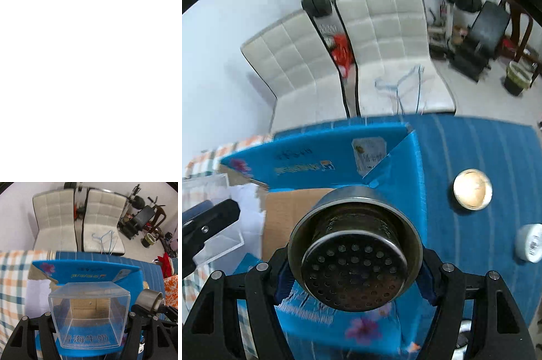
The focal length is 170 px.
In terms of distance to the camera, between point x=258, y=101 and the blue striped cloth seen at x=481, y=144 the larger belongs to point x=258, y=101.
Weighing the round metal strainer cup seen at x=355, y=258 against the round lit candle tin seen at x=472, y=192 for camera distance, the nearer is the round metal strainer cup.
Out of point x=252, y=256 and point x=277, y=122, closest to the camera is point x=252, y=256.
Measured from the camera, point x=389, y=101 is 0.629 m away.
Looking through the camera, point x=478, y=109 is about 0.966 m away.
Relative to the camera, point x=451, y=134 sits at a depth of 0.280 m.
